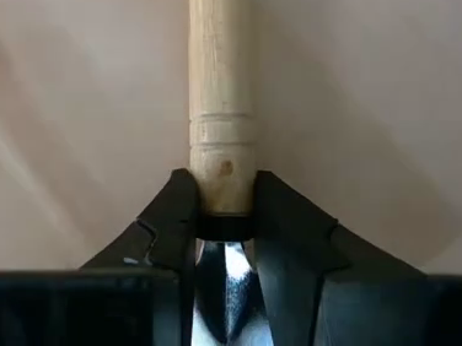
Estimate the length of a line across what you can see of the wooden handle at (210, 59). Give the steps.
True size ~ 1.6 cm
Edge pixels: (188, 60), (250, 59)
Size in pixels = sqrt((250 - 188)**2 + (60 - 59)**2) = 62 px
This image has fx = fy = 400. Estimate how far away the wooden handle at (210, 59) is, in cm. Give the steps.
Depth = focal length * true size / size in pixels = 400 * 1.6 / 62 = 10.3 cm
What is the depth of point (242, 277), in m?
0.092
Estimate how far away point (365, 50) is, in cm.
12.1
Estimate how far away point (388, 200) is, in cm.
11.5
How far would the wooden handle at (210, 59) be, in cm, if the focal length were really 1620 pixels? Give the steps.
Depth = focal length * true size / size in pixels = 1620 * 1.6 / 62 = 41.8 cm
